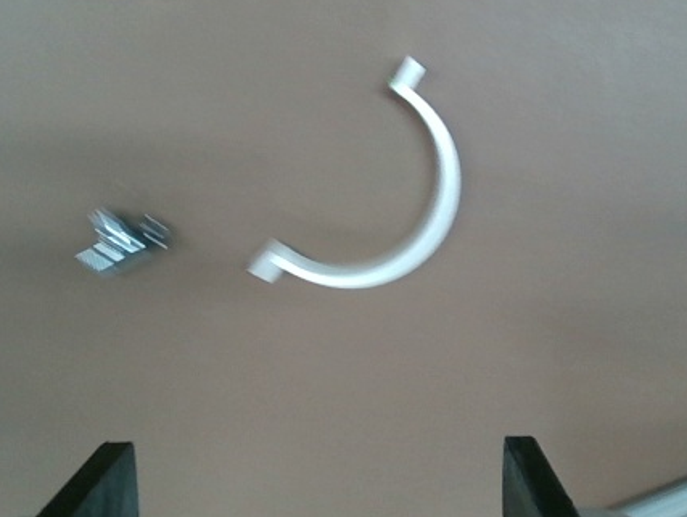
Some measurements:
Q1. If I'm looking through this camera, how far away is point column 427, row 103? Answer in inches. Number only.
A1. 17.2

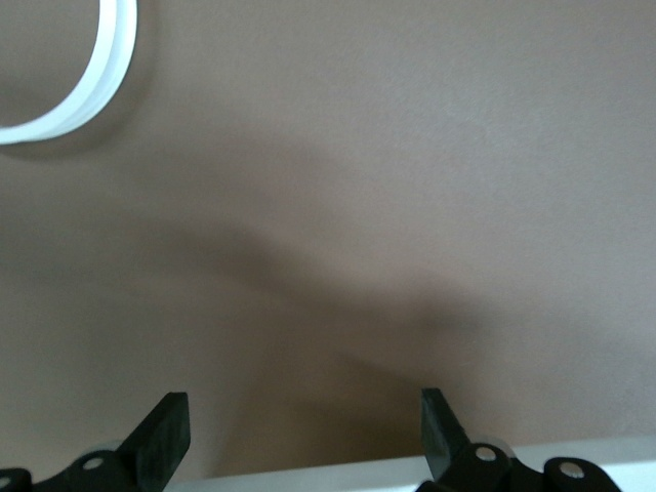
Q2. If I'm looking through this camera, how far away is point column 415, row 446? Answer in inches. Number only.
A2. 12.2

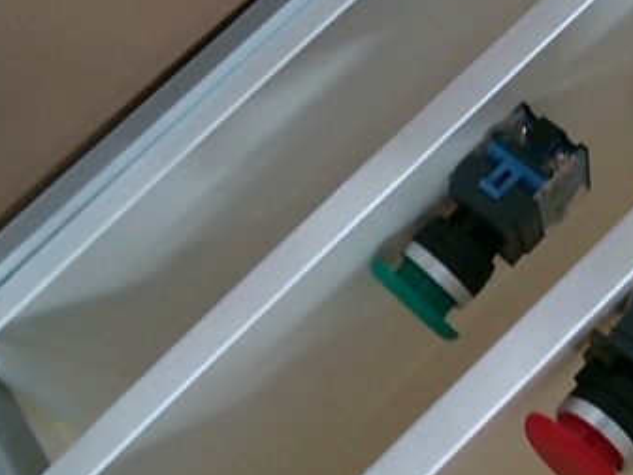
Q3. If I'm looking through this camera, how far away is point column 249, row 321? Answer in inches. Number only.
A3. 8.2

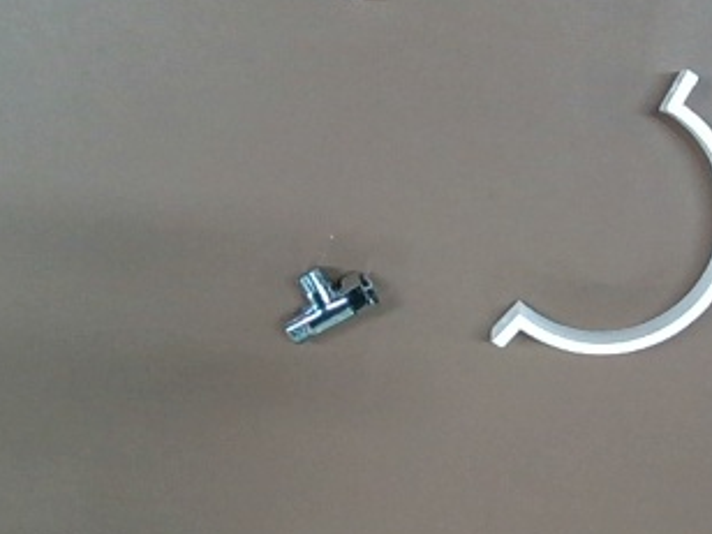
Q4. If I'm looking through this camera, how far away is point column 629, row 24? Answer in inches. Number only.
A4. 19.9

